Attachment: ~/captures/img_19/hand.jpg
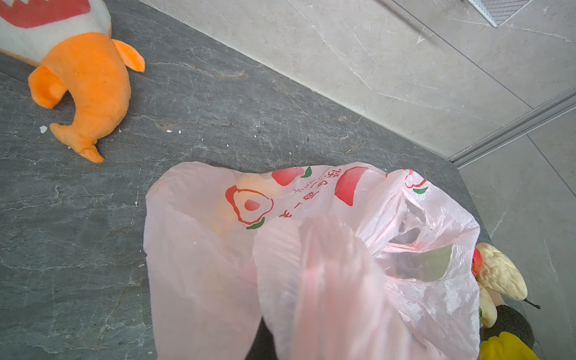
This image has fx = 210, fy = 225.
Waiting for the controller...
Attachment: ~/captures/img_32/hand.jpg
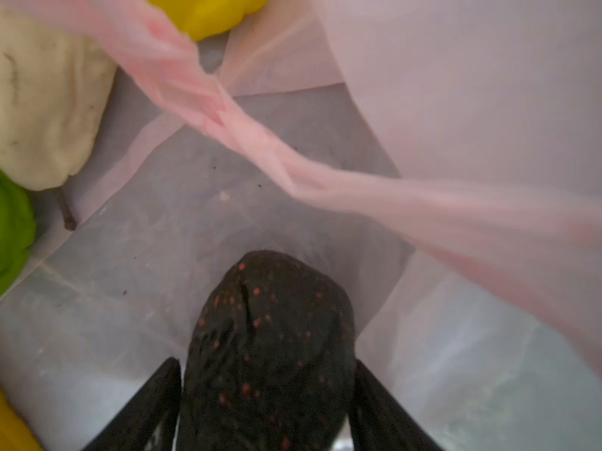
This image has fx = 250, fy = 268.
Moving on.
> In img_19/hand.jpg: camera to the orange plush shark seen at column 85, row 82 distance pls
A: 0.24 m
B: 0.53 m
A
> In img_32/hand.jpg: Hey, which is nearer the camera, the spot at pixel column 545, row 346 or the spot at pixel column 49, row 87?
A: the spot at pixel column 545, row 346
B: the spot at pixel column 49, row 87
B
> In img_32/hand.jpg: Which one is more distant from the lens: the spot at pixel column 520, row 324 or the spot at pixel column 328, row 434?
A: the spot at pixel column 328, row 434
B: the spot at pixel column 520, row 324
B
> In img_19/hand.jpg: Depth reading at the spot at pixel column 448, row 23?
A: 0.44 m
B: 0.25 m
A
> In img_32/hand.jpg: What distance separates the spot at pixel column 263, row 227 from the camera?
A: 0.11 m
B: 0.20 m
A
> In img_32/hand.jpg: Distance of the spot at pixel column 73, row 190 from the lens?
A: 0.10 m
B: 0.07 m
A
